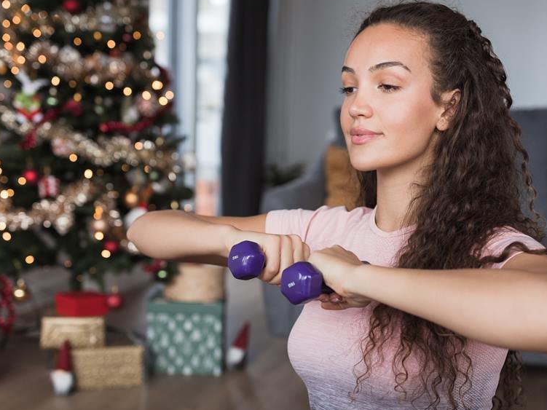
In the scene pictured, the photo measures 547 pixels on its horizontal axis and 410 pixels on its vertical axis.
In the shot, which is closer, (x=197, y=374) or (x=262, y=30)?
(x=197, y=374)

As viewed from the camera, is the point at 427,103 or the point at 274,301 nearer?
the point at 427,103

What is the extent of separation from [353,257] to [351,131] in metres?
0.23

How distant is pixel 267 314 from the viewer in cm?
321

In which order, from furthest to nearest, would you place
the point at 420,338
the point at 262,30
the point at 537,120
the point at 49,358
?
the point at 262,30, the point at 537,120, the point at 49,358, the point at 420,338

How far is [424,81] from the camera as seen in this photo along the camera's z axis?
1122mm

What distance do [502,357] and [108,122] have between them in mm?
2275

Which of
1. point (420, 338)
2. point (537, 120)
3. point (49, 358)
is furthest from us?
point (537, 120)

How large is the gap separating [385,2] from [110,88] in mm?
1911

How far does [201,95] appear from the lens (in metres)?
5.81

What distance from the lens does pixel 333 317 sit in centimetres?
117

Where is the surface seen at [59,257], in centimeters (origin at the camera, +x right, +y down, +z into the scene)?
(-90, 22, 343)

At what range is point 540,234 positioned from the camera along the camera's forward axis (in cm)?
114

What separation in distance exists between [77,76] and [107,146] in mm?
281

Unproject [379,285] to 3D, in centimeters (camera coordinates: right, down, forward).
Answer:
(12, 9, 91)

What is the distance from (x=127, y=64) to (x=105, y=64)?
0.08m

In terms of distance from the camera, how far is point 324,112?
660 centimetres

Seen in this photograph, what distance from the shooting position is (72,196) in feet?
10.0

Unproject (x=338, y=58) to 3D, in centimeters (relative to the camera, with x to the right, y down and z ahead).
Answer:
(51, -115, 655)

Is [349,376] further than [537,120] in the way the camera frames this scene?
No

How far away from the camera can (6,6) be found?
3.08 m

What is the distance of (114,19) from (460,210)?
2.27 m

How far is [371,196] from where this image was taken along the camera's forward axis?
1380 millimetres
